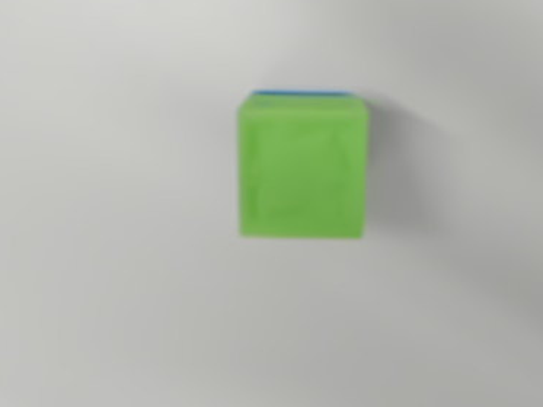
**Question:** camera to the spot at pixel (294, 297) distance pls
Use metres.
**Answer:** 0.432 metres

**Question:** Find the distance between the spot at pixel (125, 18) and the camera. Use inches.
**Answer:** 15.7 inches

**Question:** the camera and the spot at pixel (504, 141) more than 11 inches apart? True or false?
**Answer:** True

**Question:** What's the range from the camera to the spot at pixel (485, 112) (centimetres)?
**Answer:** 40.1 centimetres

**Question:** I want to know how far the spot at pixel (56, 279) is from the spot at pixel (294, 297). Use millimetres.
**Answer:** 139 millimetres

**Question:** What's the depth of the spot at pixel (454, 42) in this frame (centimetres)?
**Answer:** 39.3 centimetres

